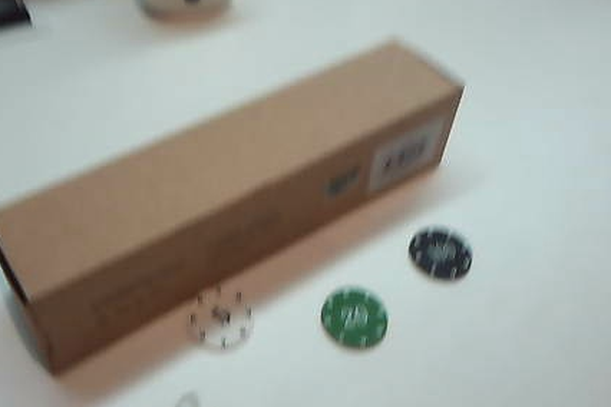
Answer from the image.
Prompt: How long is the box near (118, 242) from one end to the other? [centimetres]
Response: I'd say 28.8 cm.

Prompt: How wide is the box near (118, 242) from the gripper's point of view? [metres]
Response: About 0.088 m.

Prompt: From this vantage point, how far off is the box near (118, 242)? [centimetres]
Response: 32.8 cm or so.

